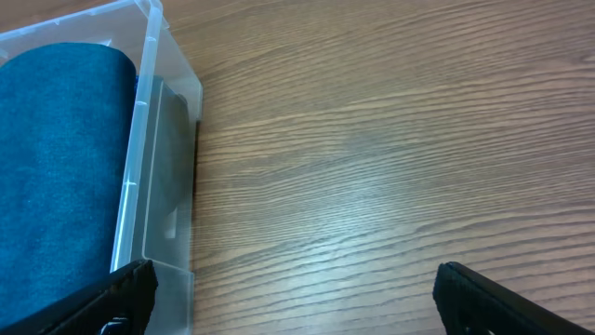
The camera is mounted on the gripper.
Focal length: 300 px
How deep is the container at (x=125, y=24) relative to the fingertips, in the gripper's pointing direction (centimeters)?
33.4 centimeters ahead.
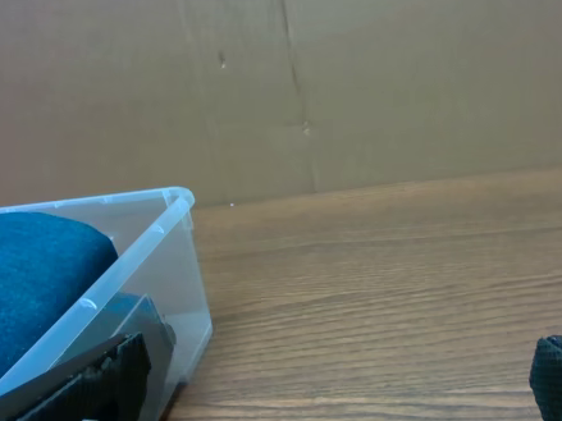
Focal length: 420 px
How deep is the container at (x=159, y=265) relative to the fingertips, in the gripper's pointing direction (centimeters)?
18.0 centimeters ahead.
